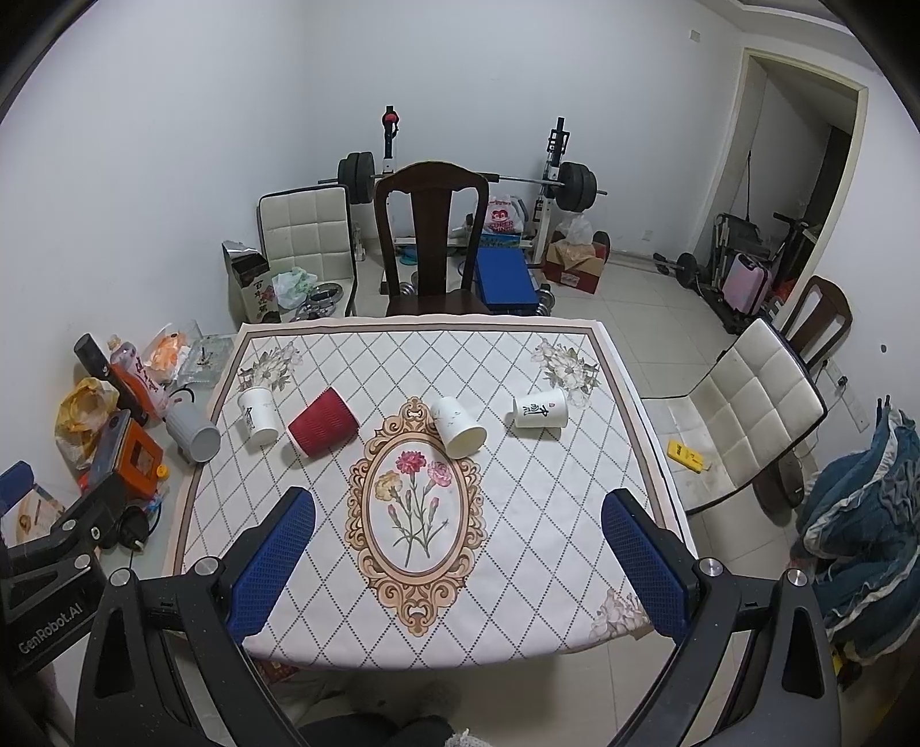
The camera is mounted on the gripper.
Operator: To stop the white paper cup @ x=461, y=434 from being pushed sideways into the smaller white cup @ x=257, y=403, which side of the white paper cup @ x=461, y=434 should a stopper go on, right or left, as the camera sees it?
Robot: left
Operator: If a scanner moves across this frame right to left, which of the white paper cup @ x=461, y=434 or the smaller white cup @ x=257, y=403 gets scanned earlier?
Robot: the white paper cup
